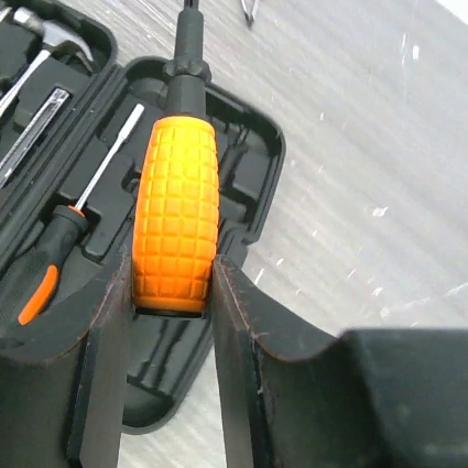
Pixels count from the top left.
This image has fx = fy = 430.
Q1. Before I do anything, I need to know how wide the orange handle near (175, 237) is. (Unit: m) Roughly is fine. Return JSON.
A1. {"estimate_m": 0.03}

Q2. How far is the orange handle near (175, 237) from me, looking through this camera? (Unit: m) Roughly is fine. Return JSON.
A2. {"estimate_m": 0.13}

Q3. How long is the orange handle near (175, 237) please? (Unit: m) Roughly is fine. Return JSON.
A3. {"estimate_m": 0.06}

